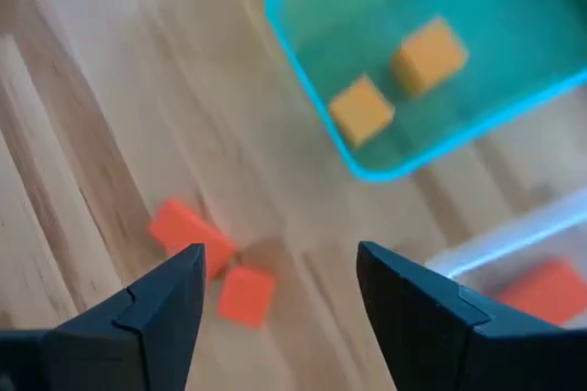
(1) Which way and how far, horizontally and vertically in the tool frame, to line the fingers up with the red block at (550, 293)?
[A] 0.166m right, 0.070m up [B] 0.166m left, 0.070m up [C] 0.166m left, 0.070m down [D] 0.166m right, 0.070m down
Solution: [D]
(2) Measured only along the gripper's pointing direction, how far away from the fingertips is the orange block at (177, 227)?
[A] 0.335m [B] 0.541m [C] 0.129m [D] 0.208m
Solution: [C]
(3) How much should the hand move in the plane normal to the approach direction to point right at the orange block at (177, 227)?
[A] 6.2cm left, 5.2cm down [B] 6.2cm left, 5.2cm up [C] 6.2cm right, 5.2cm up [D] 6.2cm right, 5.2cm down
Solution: [A]
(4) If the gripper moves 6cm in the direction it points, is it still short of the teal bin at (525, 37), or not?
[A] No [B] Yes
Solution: [B]
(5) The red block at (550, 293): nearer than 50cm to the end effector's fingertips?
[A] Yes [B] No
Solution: [A]
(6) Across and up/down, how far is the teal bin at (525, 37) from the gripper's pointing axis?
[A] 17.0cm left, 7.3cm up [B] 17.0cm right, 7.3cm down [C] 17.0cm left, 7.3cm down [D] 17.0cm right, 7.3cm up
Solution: [D]
